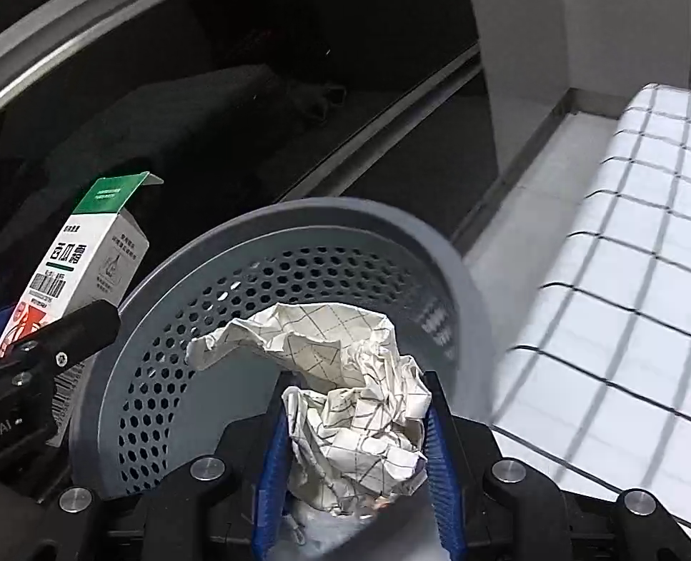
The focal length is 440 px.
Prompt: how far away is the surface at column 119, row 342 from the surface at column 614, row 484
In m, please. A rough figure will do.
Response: 0.32 m

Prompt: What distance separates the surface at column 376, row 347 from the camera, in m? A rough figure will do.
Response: 0.12 m

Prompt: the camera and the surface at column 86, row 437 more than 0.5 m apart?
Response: No

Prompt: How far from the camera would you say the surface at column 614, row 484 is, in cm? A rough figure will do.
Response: 15 cm

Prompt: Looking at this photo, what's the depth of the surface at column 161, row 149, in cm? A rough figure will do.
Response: 35 cm

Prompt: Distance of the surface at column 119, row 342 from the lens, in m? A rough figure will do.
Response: 0.29 m

